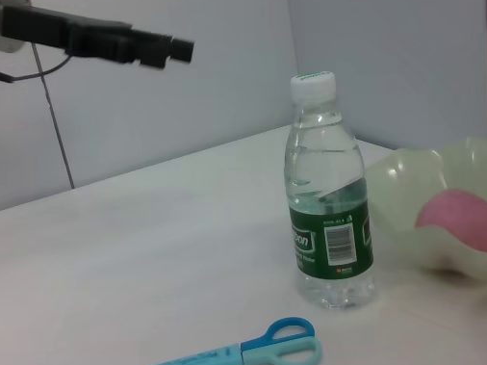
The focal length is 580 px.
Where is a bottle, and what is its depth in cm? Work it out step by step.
Position in the image: (328, 199)
Opposite edges: (313, 74), (339, 307)
Size in pixels = √((339 - 313)² + (307 - 74)²) = 234 px
Physical size ≈ 18.0 cm
Distance from the camera = focal length × physical size / size in pixels = 580 × 18.0 / 234 = 44.6 cm
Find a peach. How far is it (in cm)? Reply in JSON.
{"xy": [462, 220], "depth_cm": 44.5}
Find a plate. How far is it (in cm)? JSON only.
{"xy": [405, 189], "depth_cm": 56.7}
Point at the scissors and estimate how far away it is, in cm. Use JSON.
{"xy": [242, 355], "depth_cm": 40.4}
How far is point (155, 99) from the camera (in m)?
0.873
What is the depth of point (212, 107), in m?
0.913
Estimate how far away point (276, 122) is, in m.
0.968
